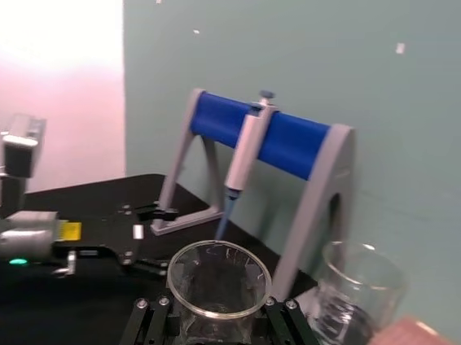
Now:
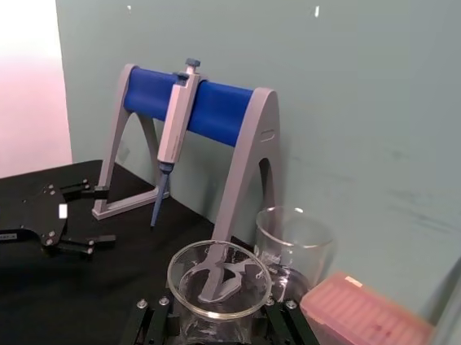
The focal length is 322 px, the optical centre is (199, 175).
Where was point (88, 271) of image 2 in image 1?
[150, 287]
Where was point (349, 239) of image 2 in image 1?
[422, 282]
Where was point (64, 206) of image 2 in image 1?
[138, 227]
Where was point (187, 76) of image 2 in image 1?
[261, 107]
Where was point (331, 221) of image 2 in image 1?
[402, 261]
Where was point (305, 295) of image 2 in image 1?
[374, 338]
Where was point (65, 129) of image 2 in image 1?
[122, 142]
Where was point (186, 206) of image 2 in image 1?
[241, 228]
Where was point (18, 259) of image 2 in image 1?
[86, 270]
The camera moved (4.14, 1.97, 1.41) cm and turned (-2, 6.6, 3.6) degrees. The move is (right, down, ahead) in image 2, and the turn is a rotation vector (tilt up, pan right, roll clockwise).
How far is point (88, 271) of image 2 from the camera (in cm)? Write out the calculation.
Same point in image 1: (150, 287)
Lens distortion: small
Without the rotation = (150, 287) rotated by (2, -6.6, -3.6) degrees = (119, 281)
Parallax in x = 119 − 88 = 31 px
Pixels from centre = 119 − 199 = -80 px
Depth = (focal length × move right − pixels from centre × move ahead) ÷ parallax = (322 × 4.14 − (-80) × 1.41) ÷ 31 = (1333.08 − (-112.8)) ÷ 31 = 1445.88 ÷ 31 = 46.6 cm
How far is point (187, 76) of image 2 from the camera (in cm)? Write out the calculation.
Same point in image 1: (261, 107)
Lens distortion: small
Without the rotation = (261, 107) rotated by (2, -6.6, -3.6) degrees = (219, 94)
Parallax in x = 219 − 187 = 32 px
Pixels from centre = 219 − 199 = 20 px
Depth = (focal length × move right − pixels from centre × move ahead) ÷ parallax = (322 × 4.14 − 20 × 1.41) ÷ 32 = (1333.08 − 28.2) ÷ 32 = 1304.88 ÷ 32 = 40.8 cm
